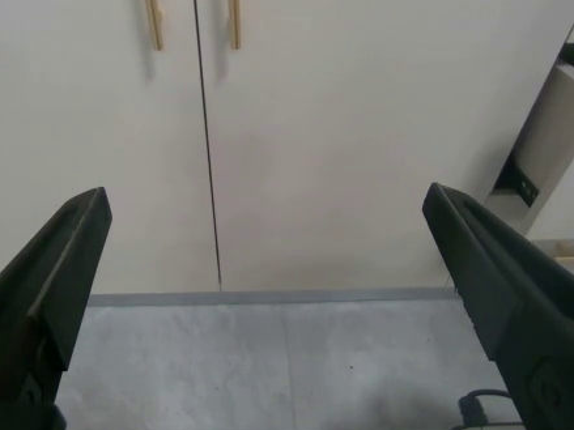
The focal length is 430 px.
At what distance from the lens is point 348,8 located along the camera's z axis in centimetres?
45.0

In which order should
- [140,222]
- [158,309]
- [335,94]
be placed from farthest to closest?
[158,309] > [140,222] > [335,94]

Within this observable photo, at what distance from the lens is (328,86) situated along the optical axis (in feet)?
1.667

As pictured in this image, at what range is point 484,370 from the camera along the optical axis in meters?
0.802

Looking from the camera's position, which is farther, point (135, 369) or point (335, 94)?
point (135, 369)

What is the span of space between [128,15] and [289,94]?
19.6 cm

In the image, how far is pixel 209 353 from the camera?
780 mm

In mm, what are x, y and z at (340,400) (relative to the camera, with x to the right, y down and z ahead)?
(88, 316, 738)

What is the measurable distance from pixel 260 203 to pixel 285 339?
1.053ft

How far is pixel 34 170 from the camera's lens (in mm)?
542

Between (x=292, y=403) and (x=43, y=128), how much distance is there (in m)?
0.575

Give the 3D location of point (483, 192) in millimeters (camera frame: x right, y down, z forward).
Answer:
(278, -32, 649)

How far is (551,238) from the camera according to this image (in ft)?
1.966

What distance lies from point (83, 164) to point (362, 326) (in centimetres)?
58.8

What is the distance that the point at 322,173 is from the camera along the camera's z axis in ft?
1.950

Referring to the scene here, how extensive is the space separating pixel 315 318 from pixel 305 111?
1.525 ft

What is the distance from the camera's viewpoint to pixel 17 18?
41.4 centimetres

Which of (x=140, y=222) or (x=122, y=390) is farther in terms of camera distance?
(x=122, y=390)

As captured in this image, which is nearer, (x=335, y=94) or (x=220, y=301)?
(x=335, y=94)

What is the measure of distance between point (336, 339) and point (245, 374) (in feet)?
0.613

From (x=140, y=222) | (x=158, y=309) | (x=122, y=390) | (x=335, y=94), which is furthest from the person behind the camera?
(x=158, y=309)

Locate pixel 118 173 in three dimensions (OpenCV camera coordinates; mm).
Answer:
(-230, -57, 558)

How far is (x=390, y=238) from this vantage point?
2.294 feet
